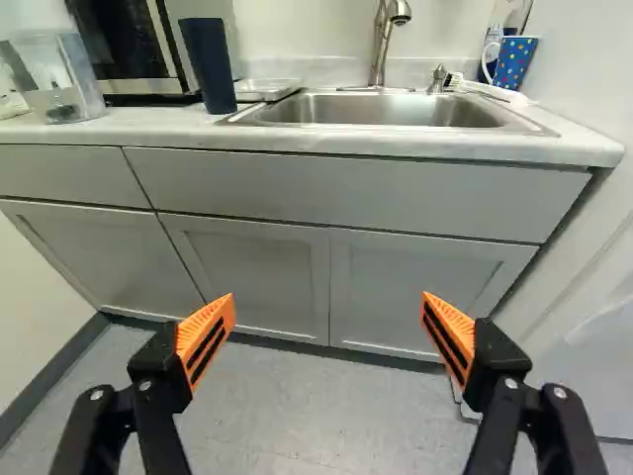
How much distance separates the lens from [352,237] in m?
0.574

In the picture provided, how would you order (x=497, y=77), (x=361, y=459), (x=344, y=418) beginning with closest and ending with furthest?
(x=497, y=77) < (x=361, y=459) < (x=344, y=418)

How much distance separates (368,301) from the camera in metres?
0.705

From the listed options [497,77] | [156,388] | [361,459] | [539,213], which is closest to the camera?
[156,388]

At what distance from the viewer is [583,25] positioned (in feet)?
1.505

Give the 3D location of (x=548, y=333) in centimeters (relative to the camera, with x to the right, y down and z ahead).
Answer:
(49.2, 19.3, 51.1)

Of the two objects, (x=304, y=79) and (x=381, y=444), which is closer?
(x=381, y=444)

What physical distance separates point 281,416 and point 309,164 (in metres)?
0.876

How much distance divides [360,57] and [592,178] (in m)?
0.763

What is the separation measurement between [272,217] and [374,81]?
58.4 cm

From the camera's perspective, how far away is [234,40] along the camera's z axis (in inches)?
31.01

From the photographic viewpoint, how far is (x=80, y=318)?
993mm

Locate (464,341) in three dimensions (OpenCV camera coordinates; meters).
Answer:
(0.074, 0.051, 0.125)

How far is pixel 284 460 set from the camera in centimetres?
76.0

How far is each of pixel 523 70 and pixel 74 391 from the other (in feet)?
6.289

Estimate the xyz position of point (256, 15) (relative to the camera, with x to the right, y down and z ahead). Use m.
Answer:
(-0.237, -0.796, 0.795)

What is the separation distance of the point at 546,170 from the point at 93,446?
0.604m

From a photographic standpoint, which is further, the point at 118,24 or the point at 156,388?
the point at 118,24

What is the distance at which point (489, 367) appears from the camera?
0.356 feet

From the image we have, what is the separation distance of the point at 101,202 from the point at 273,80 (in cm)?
69.2

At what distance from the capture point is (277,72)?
34.31 inches

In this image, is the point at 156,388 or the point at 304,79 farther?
the point at 304,79

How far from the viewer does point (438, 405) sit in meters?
0.861
